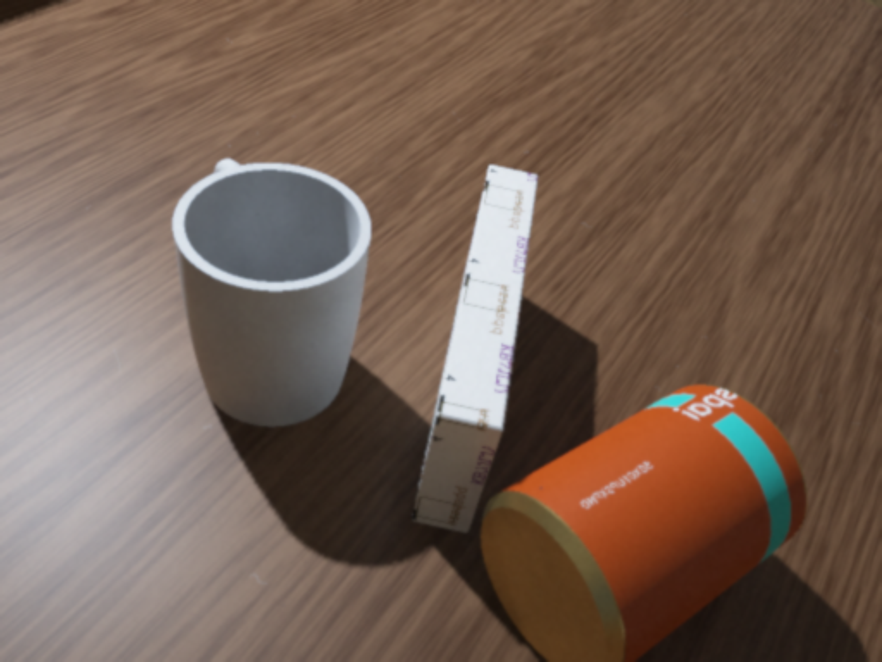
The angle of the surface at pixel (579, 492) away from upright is 71°.
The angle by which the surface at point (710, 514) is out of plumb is 60°.
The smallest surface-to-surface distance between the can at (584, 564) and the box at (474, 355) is 0.8 centimetres.
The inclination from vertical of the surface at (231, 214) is 1°.
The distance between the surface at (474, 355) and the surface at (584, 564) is 8.9 centimetres.
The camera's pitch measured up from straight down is 44°.
